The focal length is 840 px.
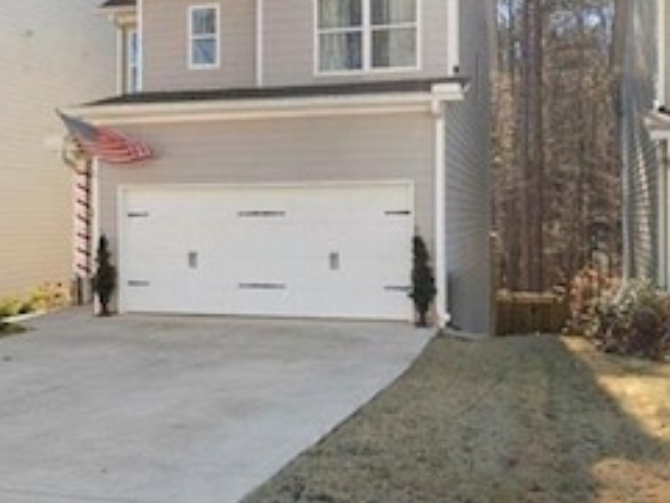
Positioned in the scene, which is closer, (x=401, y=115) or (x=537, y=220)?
(x=401, y=115)

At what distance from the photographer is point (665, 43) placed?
15583mm

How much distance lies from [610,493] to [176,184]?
1050cm

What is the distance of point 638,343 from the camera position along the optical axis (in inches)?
451

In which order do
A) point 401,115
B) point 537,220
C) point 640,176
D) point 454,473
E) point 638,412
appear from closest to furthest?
1. point 454,473
2. point 638,412
3. point 401,115
4. point 640,176
5. point 537,220

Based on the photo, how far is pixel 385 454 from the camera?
6.41 meters

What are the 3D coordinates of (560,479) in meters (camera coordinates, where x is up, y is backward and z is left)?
(-1.55, -5.95, -1.54)

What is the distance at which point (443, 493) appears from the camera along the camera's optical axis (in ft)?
18.2

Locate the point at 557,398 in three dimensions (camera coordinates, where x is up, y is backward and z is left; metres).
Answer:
(-1.45, -8.65, -2.22)

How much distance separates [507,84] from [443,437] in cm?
2150

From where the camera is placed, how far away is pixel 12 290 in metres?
19.0

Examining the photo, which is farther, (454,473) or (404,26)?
(404,26)

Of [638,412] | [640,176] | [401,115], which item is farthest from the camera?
[640,176]

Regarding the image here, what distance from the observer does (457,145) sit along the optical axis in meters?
15.4

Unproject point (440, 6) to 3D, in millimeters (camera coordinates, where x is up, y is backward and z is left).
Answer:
(4165, -14129, -1779)

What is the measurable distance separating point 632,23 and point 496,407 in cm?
1444

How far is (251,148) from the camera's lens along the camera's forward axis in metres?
14.2

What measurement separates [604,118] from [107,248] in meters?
18.5

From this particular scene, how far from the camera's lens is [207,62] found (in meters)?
15.7

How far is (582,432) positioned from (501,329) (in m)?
14.8

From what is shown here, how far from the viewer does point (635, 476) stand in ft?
19.9

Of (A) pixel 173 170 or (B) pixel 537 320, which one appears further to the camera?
(B) pixel 537 320

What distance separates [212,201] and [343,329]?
131 inches
